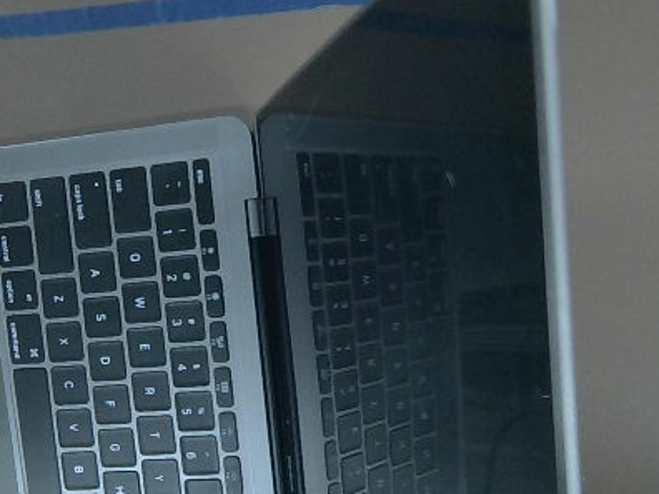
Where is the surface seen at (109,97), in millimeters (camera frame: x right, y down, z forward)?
(-94, -64, 334)

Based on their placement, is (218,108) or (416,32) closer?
(416,32)

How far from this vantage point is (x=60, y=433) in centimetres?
33.4

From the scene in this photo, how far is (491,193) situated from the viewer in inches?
5.23

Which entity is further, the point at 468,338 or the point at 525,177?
the point at 468,338

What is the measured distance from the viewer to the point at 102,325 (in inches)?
12.94

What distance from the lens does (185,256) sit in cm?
31.8

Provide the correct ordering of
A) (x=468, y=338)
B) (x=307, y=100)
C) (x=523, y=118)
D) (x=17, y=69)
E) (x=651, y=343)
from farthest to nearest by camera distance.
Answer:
(x=17, y=69)
(x=651, y=343)
(x=307, y=100)
(x=468, y=338)
(x=523, y=118)

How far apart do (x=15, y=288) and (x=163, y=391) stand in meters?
0.082

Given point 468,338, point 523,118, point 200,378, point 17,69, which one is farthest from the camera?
point 17,69

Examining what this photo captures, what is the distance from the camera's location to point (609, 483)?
299 mm

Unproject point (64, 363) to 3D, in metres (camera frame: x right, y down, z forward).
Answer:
(-0.117, 0.051, 0.334)

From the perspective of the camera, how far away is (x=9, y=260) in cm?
33.7

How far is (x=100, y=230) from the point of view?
32.7 centimetres

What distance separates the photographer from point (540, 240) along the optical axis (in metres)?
0.118

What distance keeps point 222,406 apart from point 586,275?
0.155 meters

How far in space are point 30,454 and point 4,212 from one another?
109 mm

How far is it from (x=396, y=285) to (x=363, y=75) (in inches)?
2.11

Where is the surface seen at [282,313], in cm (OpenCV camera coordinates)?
(-1.9, 2.7, 31.5)

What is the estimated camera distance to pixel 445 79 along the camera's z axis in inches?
5.89

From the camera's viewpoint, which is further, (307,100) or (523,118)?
(307,100)

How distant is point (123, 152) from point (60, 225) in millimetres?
43

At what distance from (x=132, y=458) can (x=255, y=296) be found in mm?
91
